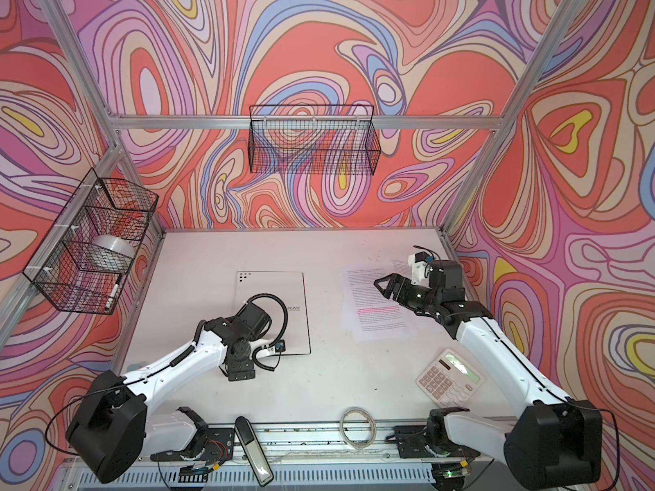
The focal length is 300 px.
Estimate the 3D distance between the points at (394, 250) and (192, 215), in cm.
82.3
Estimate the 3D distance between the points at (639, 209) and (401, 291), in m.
0.46
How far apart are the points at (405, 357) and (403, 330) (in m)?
0.09
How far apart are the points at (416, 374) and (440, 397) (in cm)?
7.9
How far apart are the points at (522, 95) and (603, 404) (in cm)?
81.0
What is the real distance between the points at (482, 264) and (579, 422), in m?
0.72
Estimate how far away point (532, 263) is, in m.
0.83
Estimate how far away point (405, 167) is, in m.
1.08
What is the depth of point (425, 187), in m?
1.15
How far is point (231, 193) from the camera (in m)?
1.15
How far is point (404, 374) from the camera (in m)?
0.86
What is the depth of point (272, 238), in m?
1.28
